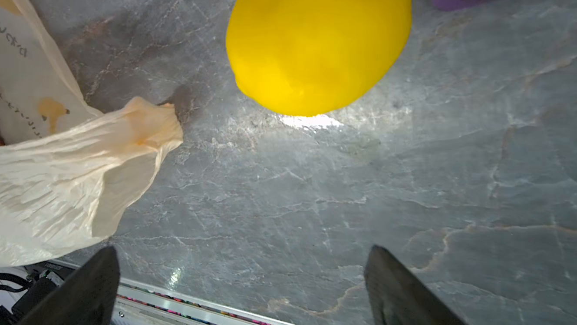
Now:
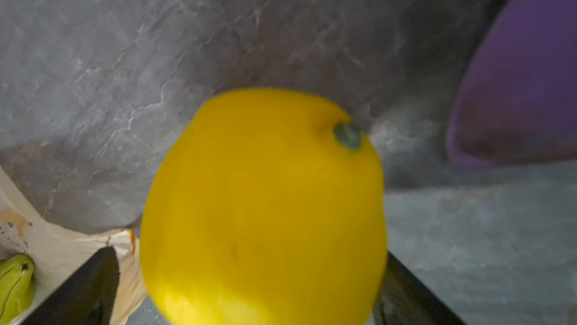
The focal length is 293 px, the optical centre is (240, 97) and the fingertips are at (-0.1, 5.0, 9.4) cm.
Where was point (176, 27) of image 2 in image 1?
out of view
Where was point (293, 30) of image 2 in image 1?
out of view
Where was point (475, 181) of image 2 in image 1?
[446, 22]
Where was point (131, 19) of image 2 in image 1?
out of view
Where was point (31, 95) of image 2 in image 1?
out of view
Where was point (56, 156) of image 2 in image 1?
[115, 33]
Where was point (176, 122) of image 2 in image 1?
out of view
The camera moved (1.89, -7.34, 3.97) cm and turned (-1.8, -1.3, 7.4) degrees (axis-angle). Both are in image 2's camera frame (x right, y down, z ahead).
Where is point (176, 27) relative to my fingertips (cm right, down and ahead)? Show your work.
In image 1: out of view, so can't triangulate
Depth by eye: about 10.3 cm
Right of the camera: about -2.2 cm
Down from the camera: about -2.3 cm
From the fingertips = (right, down, depth) - fingertips = (-2.2, -2.3, 10.3) - (-0.1, 5.0, 9.4) = (-2.1, -7.3, 0.9) cm
If I closed now, would that point be between the fingertips? no
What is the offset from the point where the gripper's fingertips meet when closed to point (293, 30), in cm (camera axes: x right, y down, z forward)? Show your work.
In image 1: out of view, so can't triangulate
Depth by eye: about 8.9 cm
Right of the camera = (x - centre x) * depth / focal length = (293 - 240) * 8.9 / 293 = 1.6 cm
Down from the camera = (y - centre y) * depth / focal length = (30 - 97) * 8.9 / 293 = -2.0 cm
From the fingertips = (right, down, depth) - fingertips = (1.6, -2.0, 8.9) - (-0.1, 5.0, 9.4) = (1.7, -7.0, -0.5) cm
If I closed now, would that point be between the fingertips? no
